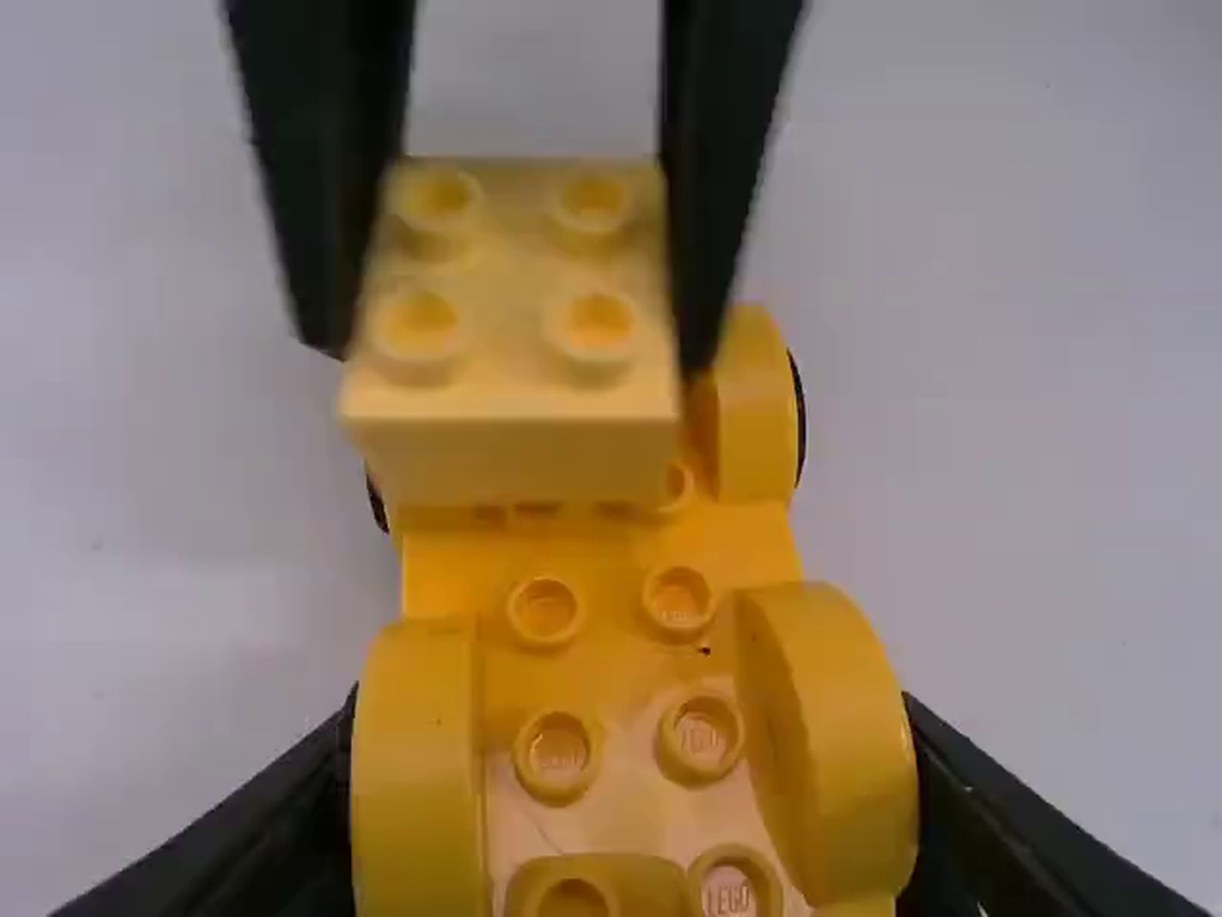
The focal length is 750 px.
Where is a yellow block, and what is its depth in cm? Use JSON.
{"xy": [510, 377], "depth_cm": 7.4}
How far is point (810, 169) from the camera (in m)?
0.172
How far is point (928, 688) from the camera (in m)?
0.111
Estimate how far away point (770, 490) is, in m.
0.096
